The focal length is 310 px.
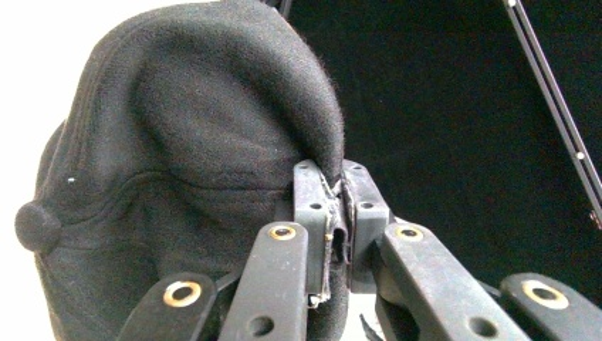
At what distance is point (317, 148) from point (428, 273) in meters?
0.063

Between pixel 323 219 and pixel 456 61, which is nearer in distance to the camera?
pixel 323 219

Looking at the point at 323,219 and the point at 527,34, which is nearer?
the point at 323,219

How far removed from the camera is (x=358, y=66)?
1.300 m

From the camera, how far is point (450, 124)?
1.119 meters

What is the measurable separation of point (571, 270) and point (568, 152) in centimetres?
38.2

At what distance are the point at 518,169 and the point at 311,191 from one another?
1164 mm

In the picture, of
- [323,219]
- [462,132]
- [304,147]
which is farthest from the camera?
[462,132]

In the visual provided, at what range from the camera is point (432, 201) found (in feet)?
3.964

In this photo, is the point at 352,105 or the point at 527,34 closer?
the point at 527,34

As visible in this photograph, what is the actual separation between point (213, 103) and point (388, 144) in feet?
4.028

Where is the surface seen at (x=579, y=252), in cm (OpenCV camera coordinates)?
(87.5, 25.6, 96.1)

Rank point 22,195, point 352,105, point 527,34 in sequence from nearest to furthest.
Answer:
point 22,195 < point 527,34 < point 352,105

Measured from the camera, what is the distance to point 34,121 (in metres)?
0.322

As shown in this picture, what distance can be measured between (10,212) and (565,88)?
1265mm

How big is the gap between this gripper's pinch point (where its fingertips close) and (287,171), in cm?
2.2

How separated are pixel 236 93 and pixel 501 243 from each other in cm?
123.9

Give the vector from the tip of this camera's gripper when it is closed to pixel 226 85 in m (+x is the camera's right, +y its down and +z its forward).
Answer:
(-0.039, -0.041, 0.009)

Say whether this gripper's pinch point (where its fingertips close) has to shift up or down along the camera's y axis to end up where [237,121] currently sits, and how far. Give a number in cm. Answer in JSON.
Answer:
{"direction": "up", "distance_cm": 2.8}

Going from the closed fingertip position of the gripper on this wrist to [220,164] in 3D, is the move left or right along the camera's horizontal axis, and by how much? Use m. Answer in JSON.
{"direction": "left", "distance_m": 0.042}

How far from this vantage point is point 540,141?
3.160ft

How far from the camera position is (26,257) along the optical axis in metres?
0.285

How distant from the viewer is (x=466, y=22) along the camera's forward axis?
1.032m

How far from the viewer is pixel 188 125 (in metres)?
0.126

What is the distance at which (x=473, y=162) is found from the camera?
109.1cm

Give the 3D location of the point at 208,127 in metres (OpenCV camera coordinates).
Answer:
(-0.038, -0.018, 0.126)

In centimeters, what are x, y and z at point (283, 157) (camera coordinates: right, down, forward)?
(-0.7, -0.6, 12.8)
